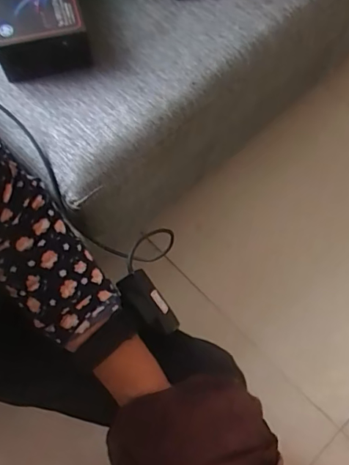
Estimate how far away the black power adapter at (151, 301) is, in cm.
43.9
